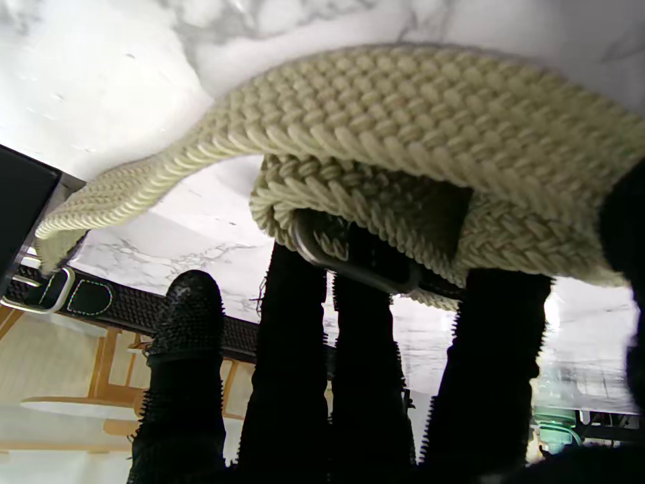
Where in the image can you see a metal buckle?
(349,269)

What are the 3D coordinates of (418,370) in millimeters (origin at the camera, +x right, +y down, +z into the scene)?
(152, 202, 560)

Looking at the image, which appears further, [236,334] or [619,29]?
[236,334]

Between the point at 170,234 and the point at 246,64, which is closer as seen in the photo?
the point at 246,64

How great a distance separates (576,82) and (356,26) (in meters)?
0.052

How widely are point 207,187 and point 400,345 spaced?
31.3cm

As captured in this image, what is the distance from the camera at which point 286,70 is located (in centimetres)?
9.0

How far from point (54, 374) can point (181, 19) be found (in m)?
0.636

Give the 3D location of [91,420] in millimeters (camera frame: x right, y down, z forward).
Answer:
(-345, 269, 577)

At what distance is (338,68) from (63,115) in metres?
0.101

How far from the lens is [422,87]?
75mm

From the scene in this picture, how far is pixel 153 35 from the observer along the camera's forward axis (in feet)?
0.306

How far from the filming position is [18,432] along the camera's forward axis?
50.8 cm

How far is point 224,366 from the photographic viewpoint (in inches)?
32.03

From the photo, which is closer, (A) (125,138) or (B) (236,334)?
(A) (125,138)

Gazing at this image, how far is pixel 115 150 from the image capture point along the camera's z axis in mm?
144

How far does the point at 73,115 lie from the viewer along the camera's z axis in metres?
0.129

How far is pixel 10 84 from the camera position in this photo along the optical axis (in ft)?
0.396
